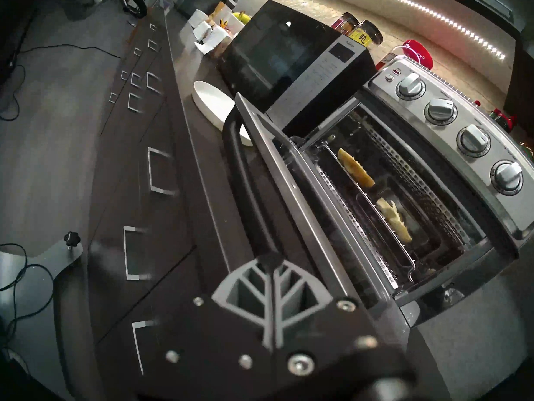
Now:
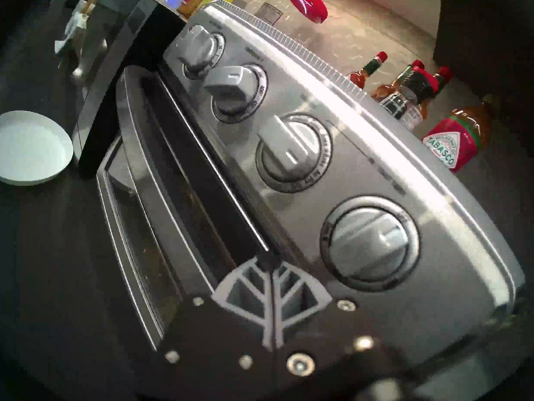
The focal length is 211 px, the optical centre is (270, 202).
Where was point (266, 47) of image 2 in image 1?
[452, 94]
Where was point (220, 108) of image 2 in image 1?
[433, 117]
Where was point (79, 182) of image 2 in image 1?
hidden
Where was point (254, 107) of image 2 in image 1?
[452, 119]
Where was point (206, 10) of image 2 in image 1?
[402, 62]
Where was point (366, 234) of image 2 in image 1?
[510, 168]
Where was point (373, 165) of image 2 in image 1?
[505, 148]
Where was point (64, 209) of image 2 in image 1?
hidden
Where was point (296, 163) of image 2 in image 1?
[484, 142]
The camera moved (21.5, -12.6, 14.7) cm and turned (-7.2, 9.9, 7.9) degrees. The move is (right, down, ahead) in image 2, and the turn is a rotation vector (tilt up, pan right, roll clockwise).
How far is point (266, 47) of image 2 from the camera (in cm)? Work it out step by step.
Same point in image 1: (452, 94)
Lens distortion: too large to triangulate
Estimated depth ~ 15.1 cm
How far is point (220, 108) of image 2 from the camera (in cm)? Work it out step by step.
Same point in image 1: (433, 117)
Lens distortion: too large to triangulate
Estimated depth ~ 15.8 cm
